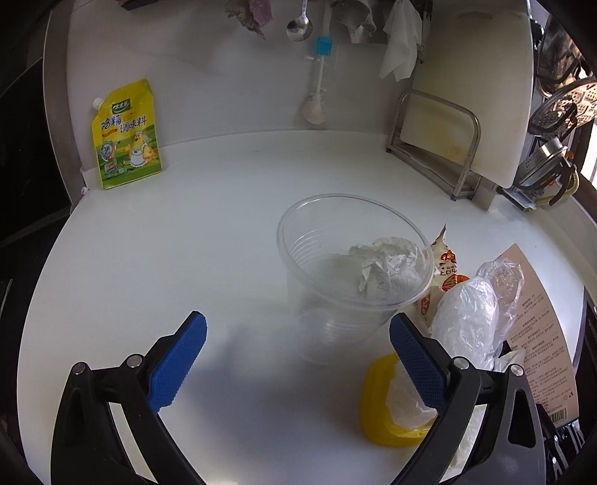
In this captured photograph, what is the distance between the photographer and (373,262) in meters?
0.154

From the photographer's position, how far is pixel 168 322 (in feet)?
0.500

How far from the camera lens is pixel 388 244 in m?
0.173

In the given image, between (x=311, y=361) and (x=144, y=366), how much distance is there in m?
0.112

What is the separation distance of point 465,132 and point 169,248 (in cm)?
47.0

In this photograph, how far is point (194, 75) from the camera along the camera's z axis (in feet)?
0.872

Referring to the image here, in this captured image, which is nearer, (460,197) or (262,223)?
(262,223)

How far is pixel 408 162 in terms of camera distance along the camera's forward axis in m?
0.434

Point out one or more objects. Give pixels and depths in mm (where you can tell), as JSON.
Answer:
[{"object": "paper wad", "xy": [388, 266], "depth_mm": 152}, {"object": "yellow pouch", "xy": [125, 134], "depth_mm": 265}, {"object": "clear cup", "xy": [335, 298]}, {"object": "yellow lid", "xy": [377, 403], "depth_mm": 108}, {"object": "tabletop", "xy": [186, 242], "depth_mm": 217}]

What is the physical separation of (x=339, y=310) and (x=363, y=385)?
0.209 feet

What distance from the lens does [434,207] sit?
31.6 cm

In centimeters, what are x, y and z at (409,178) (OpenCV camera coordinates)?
(21.1, -13.6, 38.6)

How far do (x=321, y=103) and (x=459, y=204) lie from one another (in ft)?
1.052

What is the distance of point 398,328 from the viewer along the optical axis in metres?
0.101

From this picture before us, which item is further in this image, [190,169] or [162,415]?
[190,169]

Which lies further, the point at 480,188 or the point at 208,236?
the point at 480,188

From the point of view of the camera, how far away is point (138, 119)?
0.262 m

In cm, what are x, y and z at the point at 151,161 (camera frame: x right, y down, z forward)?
(-25.2, -15.1, 31.1)
